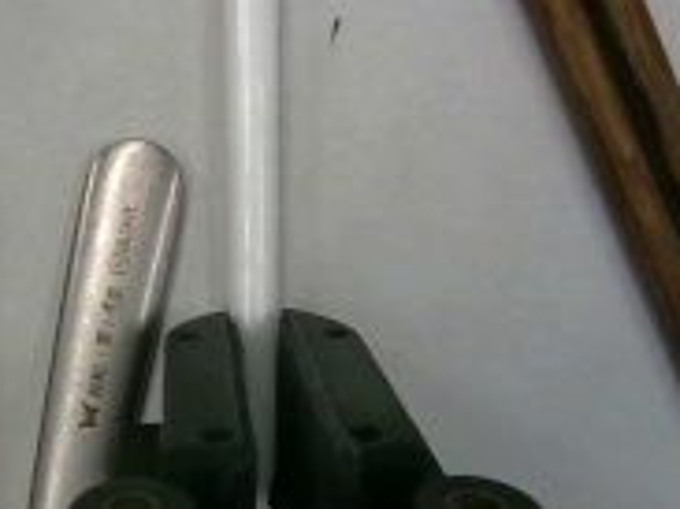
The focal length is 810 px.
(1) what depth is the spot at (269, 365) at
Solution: about 9.8 cm
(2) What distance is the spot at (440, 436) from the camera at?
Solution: about 11.4 cm
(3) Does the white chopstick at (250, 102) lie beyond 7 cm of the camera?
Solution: yes
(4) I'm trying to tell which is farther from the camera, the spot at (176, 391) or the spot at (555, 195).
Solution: the spot at (555, 195)
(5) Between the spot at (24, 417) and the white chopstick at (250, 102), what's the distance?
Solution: about 5.3 cm
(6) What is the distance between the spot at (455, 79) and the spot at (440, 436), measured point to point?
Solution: about 4.9 cm
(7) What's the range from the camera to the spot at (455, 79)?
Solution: about 11.7 cm
